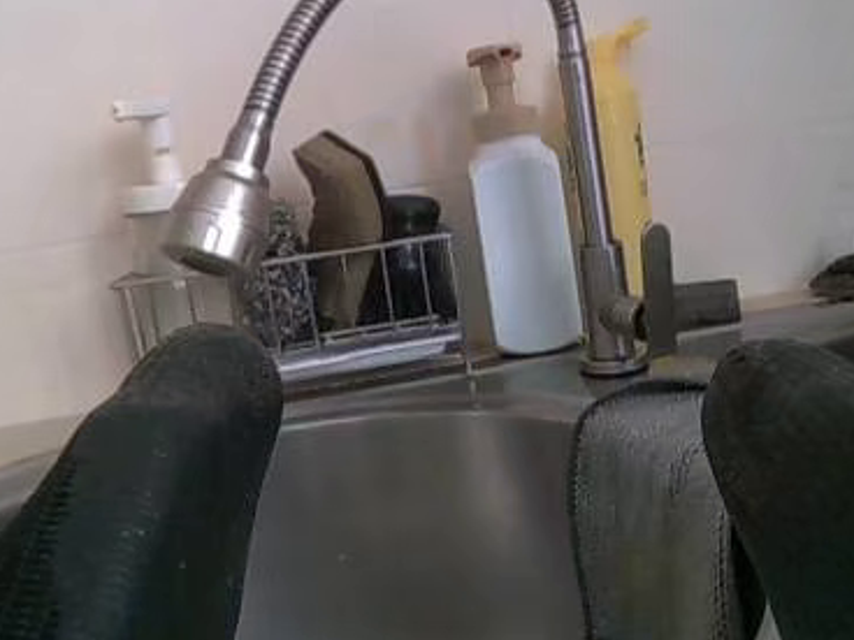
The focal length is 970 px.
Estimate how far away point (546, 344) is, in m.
0.58
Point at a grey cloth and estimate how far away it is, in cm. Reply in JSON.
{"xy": [657, 562], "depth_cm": 40.9}
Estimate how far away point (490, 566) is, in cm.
50.0
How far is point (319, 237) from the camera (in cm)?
56.0
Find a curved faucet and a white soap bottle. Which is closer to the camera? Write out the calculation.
Curved faucet: pixel (221, 214), depth: about 37.2 cm
White soap bottle: pixel (514, 168), depth: about 57.7 cm
Compare the depths: 37.2 < 57.7
Closer to the camera: curved faucet
